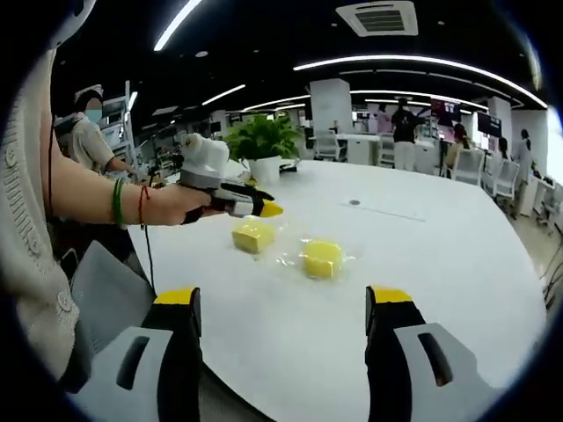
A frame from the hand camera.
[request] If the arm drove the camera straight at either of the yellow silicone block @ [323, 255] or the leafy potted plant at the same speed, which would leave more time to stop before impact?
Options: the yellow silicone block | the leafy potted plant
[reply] the leafy potted plant
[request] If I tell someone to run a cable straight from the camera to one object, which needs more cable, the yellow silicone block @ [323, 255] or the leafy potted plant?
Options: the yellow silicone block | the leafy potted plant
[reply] the leafy potted plant
